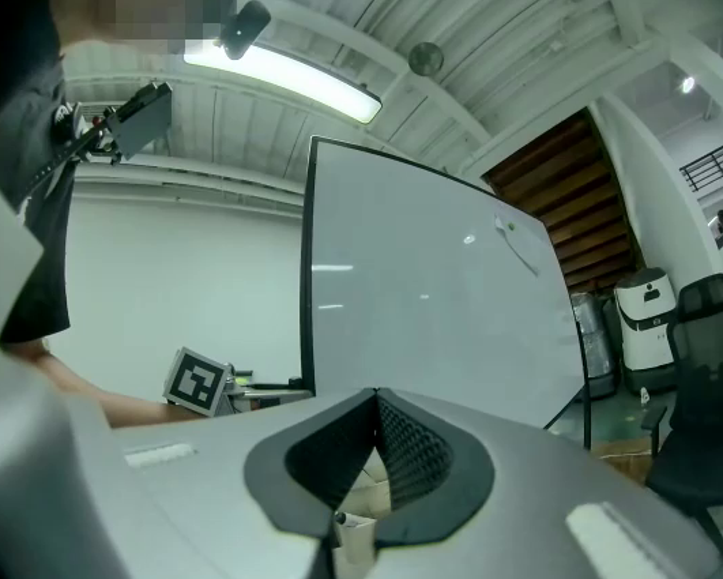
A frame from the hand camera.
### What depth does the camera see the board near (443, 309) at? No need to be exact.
It's 17 inches away.

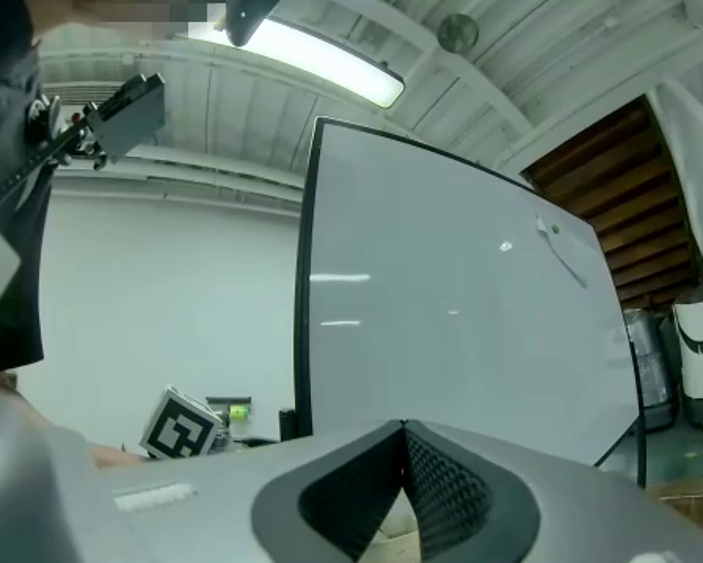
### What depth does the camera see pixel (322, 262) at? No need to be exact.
It's 14 inches away.

